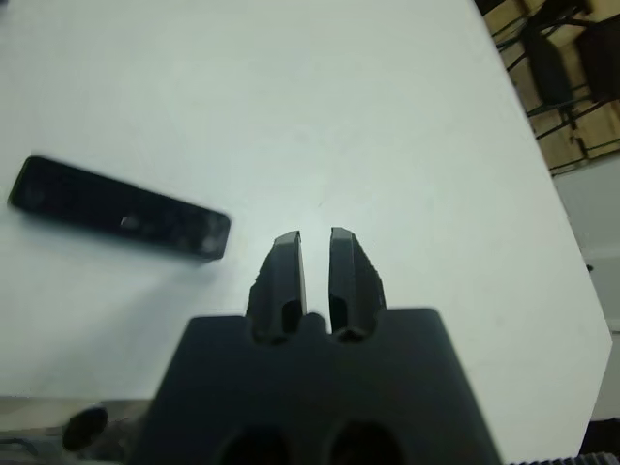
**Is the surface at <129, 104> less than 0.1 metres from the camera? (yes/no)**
No.

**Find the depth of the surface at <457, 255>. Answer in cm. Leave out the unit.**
29.5

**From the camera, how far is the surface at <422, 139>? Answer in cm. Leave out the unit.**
29.7

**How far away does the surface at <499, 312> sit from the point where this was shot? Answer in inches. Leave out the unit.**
12.7

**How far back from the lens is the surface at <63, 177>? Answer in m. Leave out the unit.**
0.127

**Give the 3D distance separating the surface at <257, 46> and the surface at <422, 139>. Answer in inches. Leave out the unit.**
7.0

